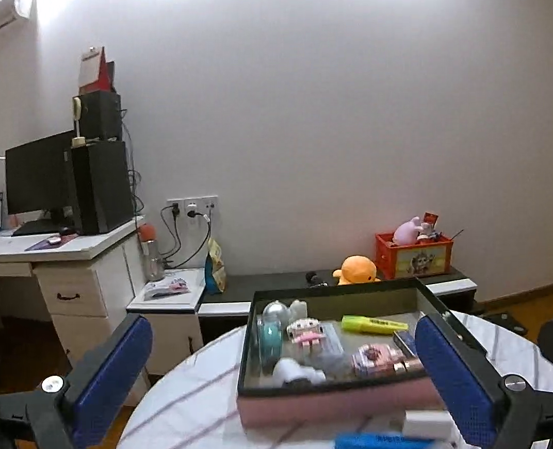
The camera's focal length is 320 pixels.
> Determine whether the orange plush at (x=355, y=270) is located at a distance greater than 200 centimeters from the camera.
no
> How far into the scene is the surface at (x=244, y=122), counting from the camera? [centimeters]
135.0
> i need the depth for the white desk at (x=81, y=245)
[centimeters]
97.5
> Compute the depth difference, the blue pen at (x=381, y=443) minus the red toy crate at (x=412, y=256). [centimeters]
-103.7
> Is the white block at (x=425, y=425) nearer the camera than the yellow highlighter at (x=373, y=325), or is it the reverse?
white block
